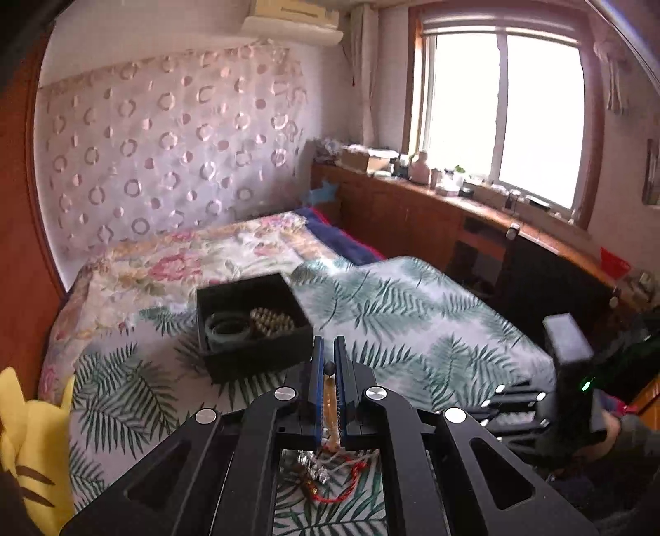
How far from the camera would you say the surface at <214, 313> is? 33.2 centimetres
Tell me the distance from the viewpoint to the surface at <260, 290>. 35.6 centimetres
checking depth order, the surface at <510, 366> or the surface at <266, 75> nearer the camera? the surface at <510, 366>
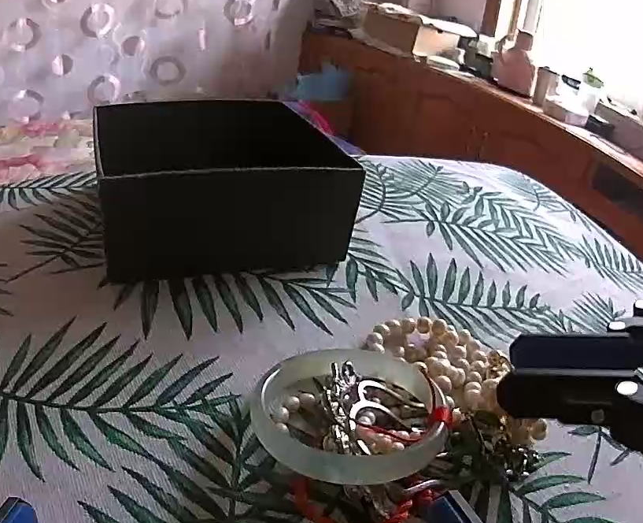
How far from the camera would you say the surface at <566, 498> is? 16.4 centimetres
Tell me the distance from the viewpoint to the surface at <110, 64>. 181.2 centimetres
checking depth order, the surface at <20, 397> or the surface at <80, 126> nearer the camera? the surface at <20, 397>
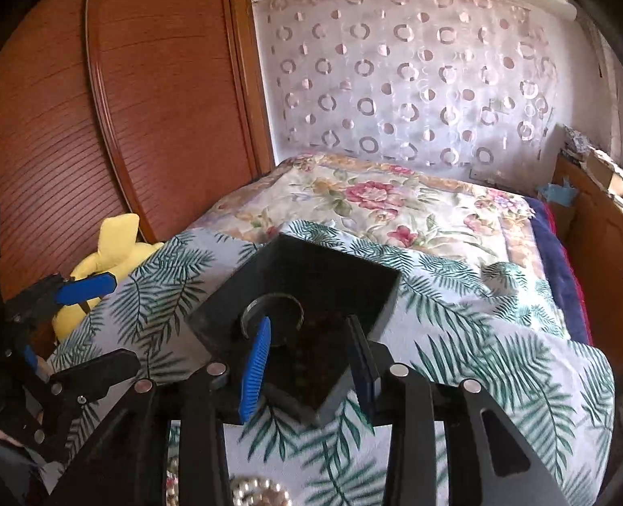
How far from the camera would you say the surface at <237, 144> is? 112.8 centimetres
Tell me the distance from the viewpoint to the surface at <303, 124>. 195.4 centimetres
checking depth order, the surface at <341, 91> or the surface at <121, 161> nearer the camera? the surface at <121, 161>
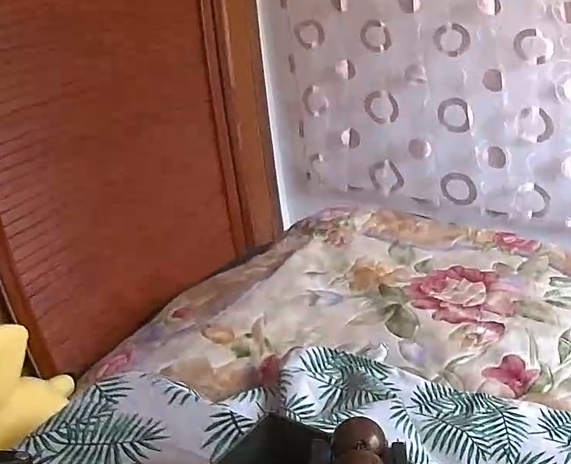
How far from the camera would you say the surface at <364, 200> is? 223.8 centimetres
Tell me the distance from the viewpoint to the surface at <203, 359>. 83.1 centimetres
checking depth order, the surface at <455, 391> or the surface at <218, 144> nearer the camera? the surface at <455, 391>
